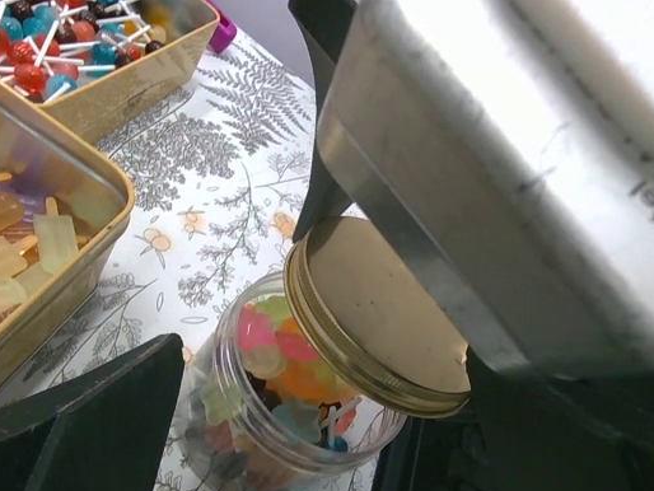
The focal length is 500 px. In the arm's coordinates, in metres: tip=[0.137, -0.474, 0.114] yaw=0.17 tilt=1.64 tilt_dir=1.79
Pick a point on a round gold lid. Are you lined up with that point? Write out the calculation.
Round gold lid: at (377, 327)
Where the gripper would land, going straight down: (240, 423)
Gap right in the image ≈ 0.019 m
Gap up in the image ≈ 0.014 m
Image right, in the arm's axes = (cos(yaw), sin(yaw)) = (cos(0.17), sin(0.17)) = (0.986, 0.169)
Image up, in the arm's axes = (-sin(yaw), cos(yaw)) = (-0.169, 0.986)
Move = gap right × image right + gap up × image up = 0.019 × (0.986, 0.169) + 0.014 × (-0.169, 0.986) = (0.016, 0.017) m
Goal = tip + move = (0.137, -0.474) + (0.016, 0.017) = (0.153, -0.457) m
Length of the move = √(0.016² + 0.017²) = 0.023 m
Lined up (within 0.02 m)? 0.023 ≥ 0.02, so no
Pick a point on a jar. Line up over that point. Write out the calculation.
Jar: at (285, 403)
Where the gripper would land, going straight down: (240, 423)
Gap right in the image ≈ 0.017 m
Gap up in the image ≈ 0.012 m
Image right, in the arm's axes = (cos(yaw), sin(yaw)) = (cos(0.17), sin(0.17)) = (0.986, 0.169)
Image up, in the arm's axes = (-sin(yaw), cos(yaw)) = (-0.169, 0.986)
Move = gap right × image right + gap up × image up = 0.017 × (0.986, 0.169) + 0.012 × (-0.169, 0.986) = (0.015, 0.015) m
Goal = tip + move = (0.137, -0.474) + (0.015, 0.015) = (0.152, -0.459) m
Length of the move = √(0.015² + 0.015²) = 0.021 m
Lined up before the move (within 0.02 m)? 0.021 ≥ 0.02, so no
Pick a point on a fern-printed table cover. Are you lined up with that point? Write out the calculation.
Fern-printed table cover: at (215, 159)
Where the gripper would land, going straight down: (240, 423)
Gap right in the image ≈ -0.030 m
Gap up in the image ≈ 0.197 m
Image right, in the arm's axes = (cos(yaw), sin(yaw)) = (cos(0.17), sin(0.17)) = (0.986, 0.169)
Image up, in the arm's axes = (-sin(yaw), cos(yaw)) = (-0.169, 0.986)
Move = gap right × image right + gap up × image up = -0.030 × (0.986, 0.169) + 0.197 × (-0.169, 0.986) = (-0.063, 0.189) m
Goal = tip + move = (0.137, -0.474) + (-0.063, 0.189) = (0.074, -0.285) m
Length of the move = √((-0.063)² + 0.189²) = 0.199 m
Lined up (within 0.02 m)? 0.199 ≥ 0.02, so no
